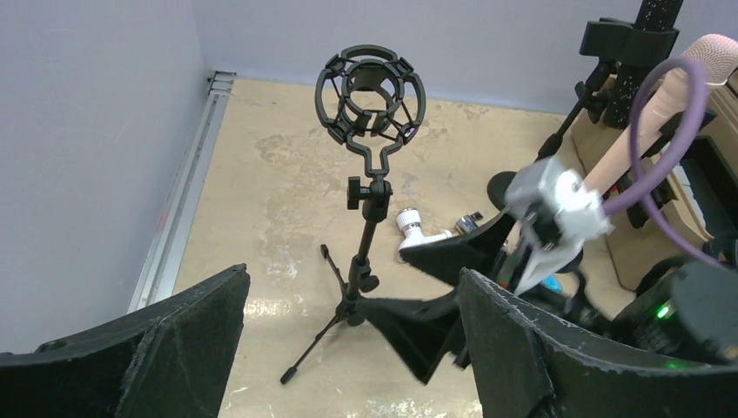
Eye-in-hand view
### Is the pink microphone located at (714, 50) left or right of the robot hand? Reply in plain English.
Hmm, right.

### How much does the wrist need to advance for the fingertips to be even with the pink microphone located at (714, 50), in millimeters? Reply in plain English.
Something like 257 millimeters.

